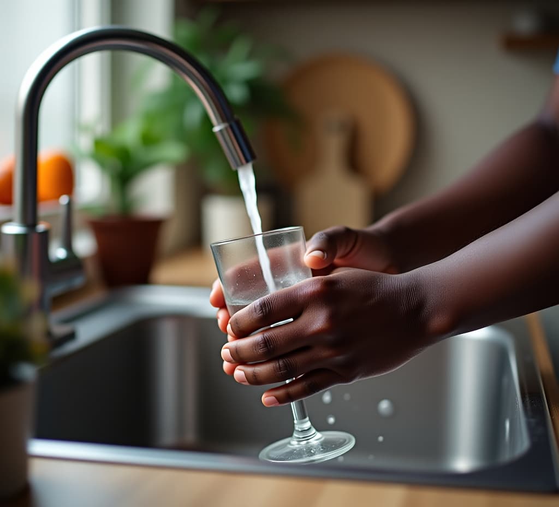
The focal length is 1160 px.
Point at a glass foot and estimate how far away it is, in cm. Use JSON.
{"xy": [308, 447], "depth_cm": 93.3}
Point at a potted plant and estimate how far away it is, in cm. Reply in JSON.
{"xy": [195, 124], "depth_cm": 177.5}
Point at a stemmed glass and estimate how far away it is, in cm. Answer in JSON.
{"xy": [256, 282], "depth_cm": 94.4}
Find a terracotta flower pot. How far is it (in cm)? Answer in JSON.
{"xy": [125, 248], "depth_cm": 154.0}
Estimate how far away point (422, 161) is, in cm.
209.7
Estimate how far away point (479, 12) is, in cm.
202.9
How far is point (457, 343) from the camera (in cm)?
131.2
